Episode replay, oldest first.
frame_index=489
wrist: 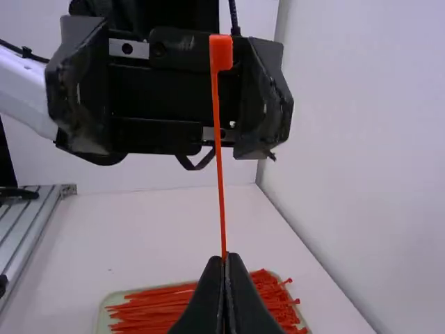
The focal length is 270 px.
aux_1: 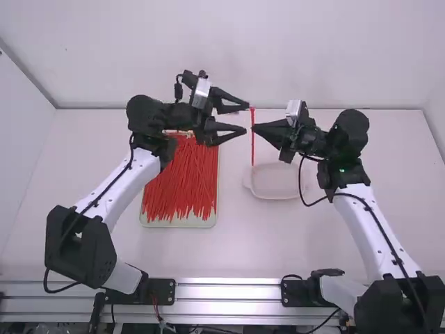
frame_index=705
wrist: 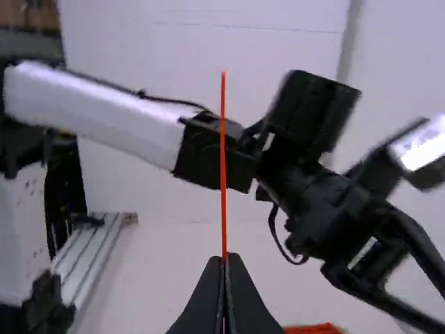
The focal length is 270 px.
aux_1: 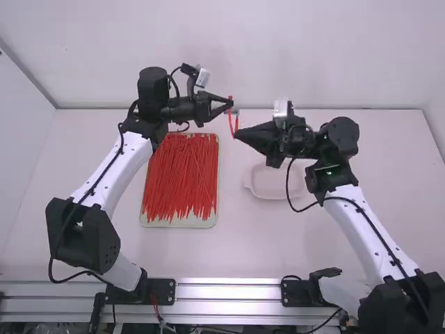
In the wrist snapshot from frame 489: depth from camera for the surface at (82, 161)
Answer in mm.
~826 mm.
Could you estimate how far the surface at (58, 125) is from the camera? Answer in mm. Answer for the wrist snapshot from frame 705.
~263 mm.
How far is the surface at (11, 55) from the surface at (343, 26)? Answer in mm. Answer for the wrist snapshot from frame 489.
~628 mm.
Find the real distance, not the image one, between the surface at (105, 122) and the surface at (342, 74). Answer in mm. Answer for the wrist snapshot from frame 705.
~769 mm.
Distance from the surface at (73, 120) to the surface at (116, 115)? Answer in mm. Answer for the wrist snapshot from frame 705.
~45 mm.
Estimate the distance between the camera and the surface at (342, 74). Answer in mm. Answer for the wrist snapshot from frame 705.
~815 mm.
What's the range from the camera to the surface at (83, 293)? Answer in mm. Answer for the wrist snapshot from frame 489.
~535 mm.
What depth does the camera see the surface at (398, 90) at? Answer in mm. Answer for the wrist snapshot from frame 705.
~617 mm.
